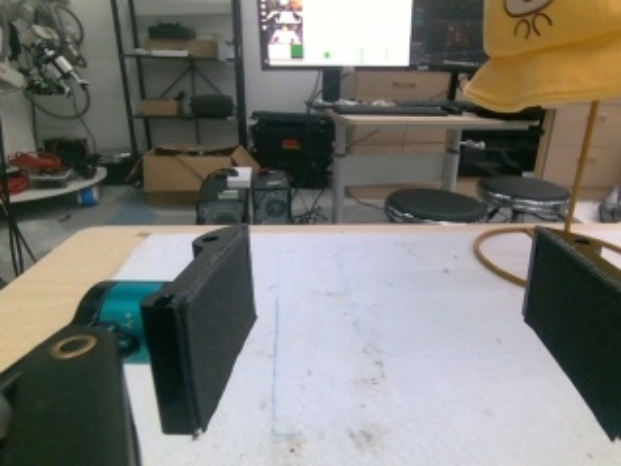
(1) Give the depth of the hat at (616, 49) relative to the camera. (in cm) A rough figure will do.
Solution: 24 centimetres.
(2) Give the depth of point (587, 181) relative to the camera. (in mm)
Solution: 2691 millimetres.
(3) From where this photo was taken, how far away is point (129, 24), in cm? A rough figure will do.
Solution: 283 centimetres.
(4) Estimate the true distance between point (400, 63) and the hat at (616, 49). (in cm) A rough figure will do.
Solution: 159 centimetres.
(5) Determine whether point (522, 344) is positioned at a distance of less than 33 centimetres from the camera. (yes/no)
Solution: Yes.
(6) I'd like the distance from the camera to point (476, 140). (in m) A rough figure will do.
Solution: 2.71 metres.
